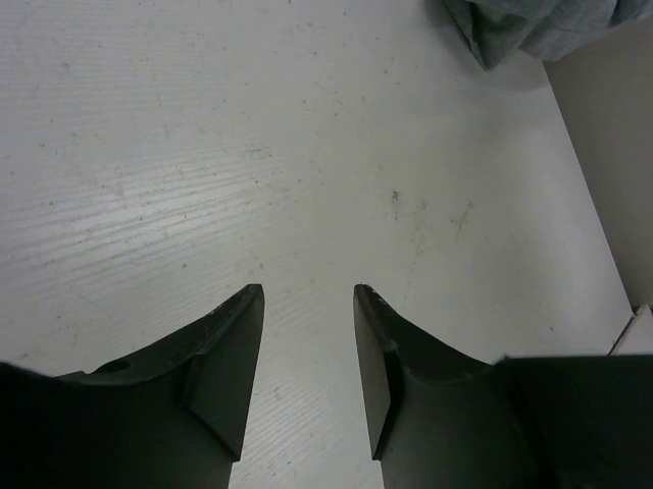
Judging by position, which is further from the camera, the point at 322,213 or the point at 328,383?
the point at 322,213

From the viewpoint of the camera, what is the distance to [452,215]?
345 mm

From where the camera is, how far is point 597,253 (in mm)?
520

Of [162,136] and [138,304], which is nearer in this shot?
[138,304]

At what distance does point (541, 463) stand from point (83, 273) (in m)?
0.189

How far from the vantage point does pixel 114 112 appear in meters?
0.197

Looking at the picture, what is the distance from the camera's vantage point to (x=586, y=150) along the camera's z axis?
1.873ft

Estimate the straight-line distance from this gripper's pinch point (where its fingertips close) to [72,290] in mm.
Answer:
106

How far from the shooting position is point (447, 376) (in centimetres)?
6.5

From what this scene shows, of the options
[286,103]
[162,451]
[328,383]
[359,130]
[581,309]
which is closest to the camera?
[162,451]

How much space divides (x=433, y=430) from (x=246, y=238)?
18.2 cm

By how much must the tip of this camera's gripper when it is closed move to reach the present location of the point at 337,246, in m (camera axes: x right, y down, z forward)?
(0.017, -0.019, 0.115)

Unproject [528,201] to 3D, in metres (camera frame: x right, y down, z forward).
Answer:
(0.228, -0.054, 0.432)

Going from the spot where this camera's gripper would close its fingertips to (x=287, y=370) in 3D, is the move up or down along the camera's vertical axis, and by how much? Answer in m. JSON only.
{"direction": "down", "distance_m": 0.052}

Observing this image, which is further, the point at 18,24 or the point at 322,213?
the point at 322,213

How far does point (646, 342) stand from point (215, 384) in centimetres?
66.3

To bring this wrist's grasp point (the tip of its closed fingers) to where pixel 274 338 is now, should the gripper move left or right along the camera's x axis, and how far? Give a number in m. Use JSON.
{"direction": "left", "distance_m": 0.020}

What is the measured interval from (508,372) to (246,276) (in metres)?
0.193

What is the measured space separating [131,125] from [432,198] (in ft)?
0.762

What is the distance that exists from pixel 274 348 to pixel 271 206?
8.4 centimetres

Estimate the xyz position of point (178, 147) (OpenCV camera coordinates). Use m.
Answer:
(-0.076, -0.055, 0.213)

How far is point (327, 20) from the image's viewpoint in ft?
0.981

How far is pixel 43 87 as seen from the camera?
0.594ft

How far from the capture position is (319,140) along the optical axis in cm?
27.2

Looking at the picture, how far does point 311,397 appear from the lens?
232 millimetres

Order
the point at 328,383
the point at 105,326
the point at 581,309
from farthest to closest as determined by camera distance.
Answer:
the point at 581,309 → the point at 328,383 → the point at 105,326

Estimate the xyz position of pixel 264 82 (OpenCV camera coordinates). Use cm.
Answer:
(-3.5, -10.8, 25.4)
